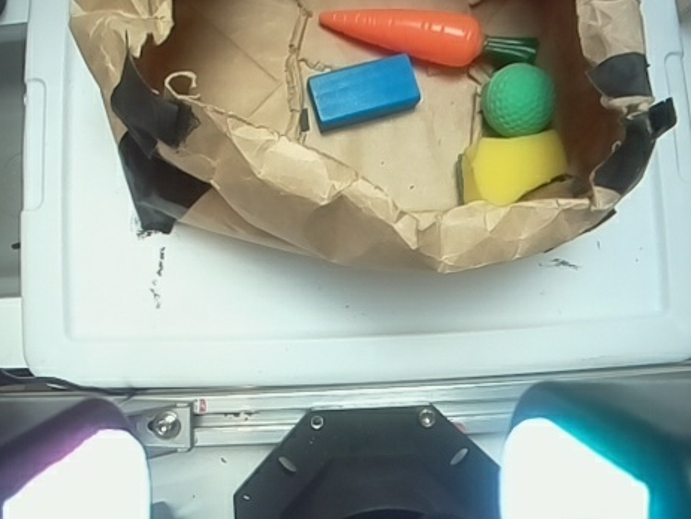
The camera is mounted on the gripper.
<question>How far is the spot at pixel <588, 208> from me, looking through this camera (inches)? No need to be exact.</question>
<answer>8 inches</answer>
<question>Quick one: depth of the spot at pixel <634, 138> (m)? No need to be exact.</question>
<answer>0.19 metres</answer>
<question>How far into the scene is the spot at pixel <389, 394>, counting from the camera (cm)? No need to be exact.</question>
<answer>29 centimetres</answer>
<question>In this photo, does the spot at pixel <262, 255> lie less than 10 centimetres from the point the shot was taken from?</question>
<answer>no</answer>
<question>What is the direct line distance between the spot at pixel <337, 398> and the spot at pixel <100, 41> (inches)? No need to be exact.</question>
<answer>9 inches</answer>
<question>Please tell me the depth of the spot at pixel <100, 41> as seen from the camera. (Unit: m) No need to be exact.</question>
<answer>0.19 metres</answer>
